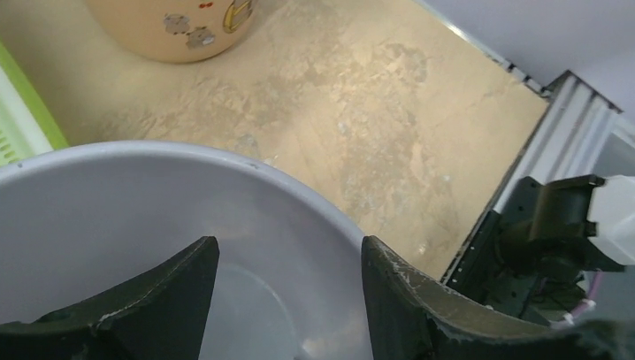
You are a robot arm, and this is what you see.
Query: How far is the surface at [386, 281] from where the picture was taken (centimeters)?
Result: 10 cm
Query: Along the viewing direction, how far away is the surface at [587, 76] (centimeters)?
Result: 57 cm
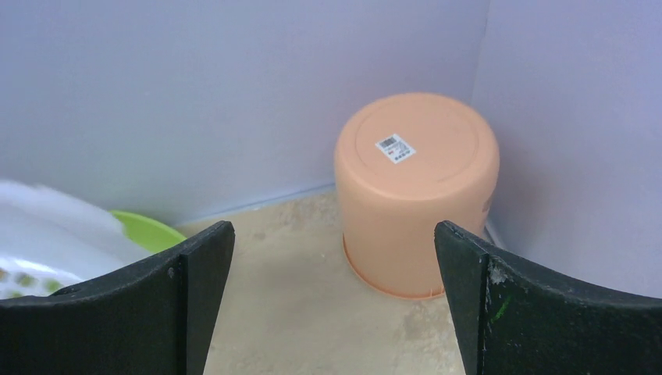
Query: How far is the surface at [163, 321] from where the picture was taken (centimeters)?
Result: 9 cm
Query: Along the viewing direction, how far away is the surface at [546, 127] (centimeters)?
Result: 45 cm
